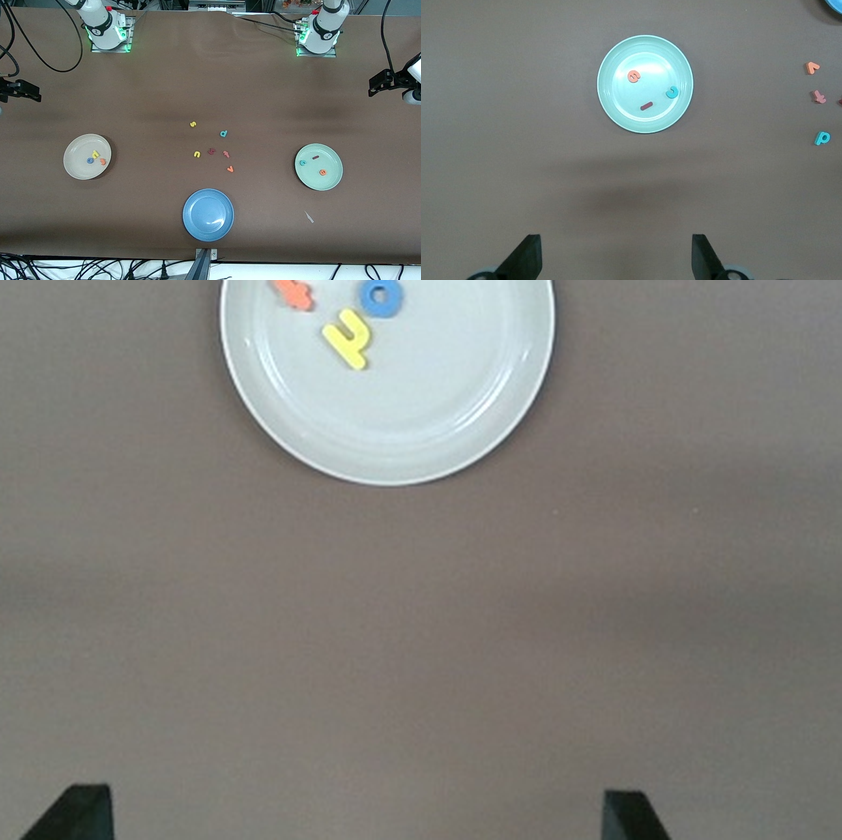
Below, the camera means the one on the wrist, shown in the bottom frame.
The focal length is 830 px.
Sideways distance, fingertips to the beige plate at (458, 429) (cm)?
right by 3.8 cm

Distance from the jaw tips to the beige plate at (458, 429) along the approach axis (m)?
around 0.370 m

